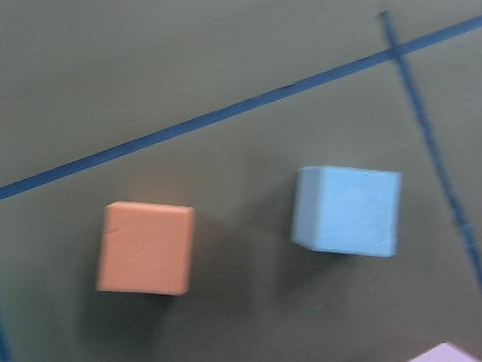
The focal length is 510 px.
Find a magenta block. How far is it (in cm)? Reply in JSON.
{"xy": [457, 360], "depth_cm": 41.3}
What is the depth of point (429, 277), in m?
0.44
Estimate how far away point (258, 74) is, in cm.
45.4
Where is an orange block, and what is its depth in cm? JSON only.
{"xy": [145, 255], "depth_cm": 37.8}
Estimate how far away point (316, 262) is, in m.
0.44
